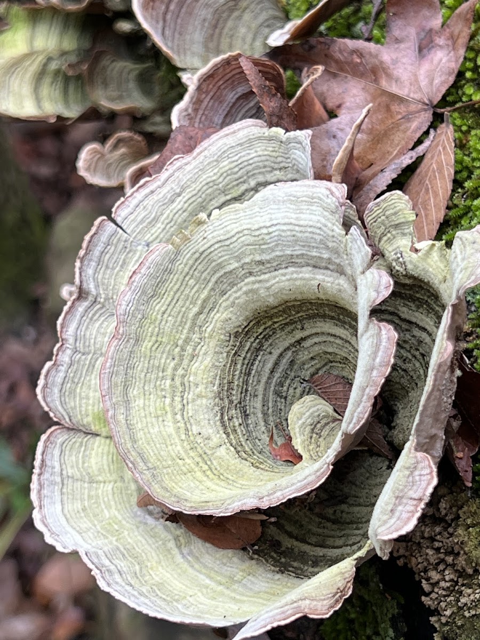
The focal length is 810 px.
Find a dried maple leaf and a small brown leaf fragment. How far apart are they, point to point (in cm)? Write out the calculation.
Dried maple leaf: pixel (432, 183), depth ≈ 19.5 cm
Small brown leaf fragment: pixel (214, 525), depth ≈ 17.8 cm
Difference across the image ≈ 9.4 cm
Depth difference = 19.5 - 17.8 = 1.7 cm
Total distance = sqrt(difference across the image^2 + depth difference^2) = sqrt(9.4^2 + 1.7^2) = 9.6 cm
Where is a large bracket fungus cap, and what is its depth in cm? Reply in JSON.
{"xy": [246, 350], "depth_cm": 19.1}
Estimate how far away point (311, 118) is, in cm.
20.9
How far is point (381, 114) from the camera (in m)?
0.202
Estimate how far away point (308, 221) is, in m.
0.169
